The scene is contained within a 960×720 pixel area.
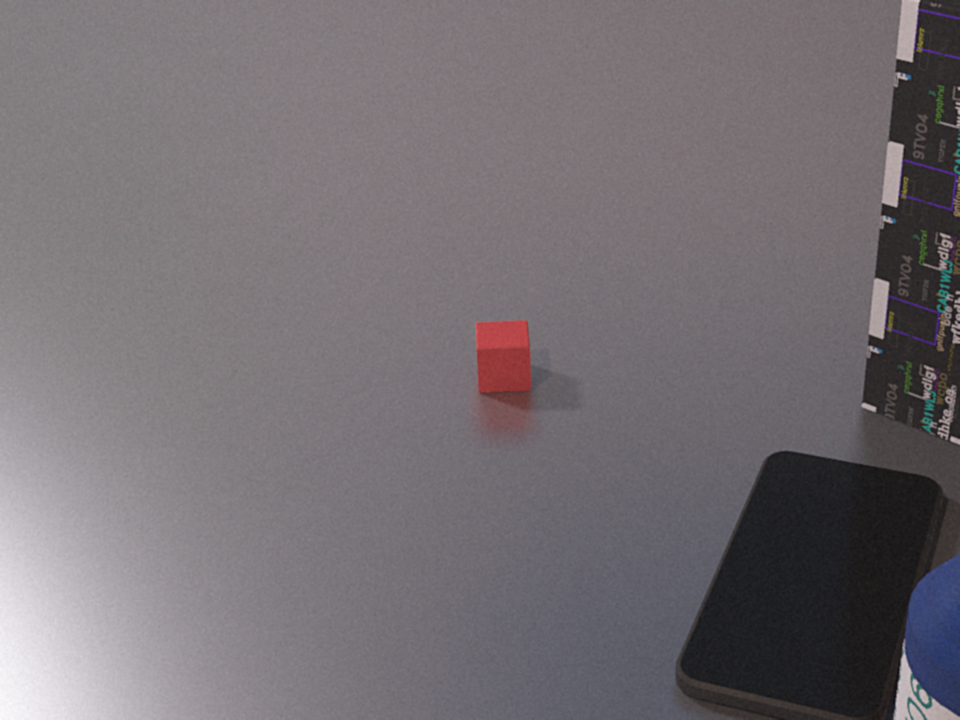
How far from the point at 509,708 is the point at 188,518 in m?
0.178

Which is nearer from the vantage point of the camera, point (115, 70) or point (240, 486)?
point (240, 486)

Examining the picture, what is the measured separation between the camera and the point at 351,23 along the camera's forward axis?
3.942 ft

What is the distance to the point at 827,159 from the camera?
38.13 inches

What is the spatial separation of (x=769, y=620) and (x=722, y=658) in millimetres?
28

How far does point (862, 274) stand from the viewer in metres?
0.846

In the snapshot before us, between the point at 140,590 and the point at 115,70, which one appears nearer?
the point at 140,590

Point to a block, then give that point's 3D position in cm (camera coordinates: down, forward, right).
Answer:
[503, 356], at (-0.2, 75.2, 1.1)

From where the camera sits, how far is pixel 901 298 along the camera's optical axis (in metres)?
0.700

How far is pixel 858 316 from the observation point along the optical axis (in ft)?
2.656

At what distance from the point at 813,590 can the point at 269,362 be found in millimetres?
299

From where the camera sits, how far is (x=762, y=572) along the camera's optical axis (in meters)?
0.629

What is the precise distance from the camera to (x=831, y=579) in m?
0.624

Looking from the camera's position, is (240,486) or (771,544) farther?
(240,486)

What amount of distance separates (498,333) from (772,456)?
0.143 metres

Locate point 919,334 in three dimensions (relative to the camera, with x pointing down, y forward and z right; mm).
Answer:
(-11, 701, 188)

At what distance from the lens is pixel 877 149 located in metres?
0.978

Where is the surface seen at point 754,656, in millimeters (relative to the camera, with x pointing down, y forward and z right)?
(107, 589, 99)
